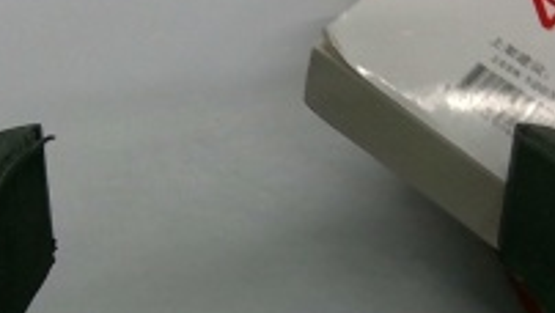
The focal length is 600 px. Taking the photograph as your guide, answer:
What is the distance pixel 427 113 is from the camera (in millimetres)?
104

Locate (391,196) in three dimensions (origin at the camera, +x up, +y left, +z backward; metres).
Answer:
(-0.011, -0.031, -0.171)

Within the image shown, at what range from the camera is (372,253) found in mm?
161

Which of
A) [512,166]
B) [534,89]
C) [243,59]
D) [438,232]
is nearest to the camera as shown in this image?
[512,166]

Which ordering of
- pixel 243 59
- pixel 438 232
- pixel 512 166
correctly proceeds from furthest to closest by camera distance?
pixel 243 59
pixel 438 232
pixel 512 166

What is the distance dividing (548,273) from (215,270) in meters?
0.09

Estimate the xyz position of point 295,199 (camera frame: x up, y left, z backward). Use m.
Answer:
(-0.011, -0.005, -0.167)

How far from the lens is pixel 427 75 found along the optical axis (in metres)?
0.12

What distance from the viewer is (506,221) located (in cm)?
9.2

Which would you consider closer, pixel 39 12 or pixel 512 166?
pixel 512 166

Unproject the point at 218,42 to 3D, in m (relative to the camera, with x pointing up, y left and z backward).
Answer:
(0.038, 0.020, -0.195)

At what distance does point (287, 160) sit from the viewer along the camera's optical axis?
17.4 cm

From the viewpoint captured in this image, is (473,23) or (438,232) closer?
(473,23)

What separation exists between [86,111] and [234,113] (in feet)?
0.15

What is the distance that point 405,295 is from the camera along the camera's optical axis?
0.511 ft

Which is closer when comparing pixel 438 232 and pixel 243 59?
pixel 438 232

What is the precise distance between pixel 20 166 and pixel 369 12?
74mm

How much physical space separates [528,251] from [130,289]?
0.320 feet

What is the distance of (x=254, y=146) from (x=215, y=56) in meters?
0.04

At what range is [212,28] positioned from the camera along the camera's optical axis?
19.8cm

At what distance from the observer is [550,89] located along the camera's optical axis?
11.2cm

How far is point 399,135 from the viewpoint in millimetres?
113

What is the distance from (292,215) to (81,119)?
0.07 meters
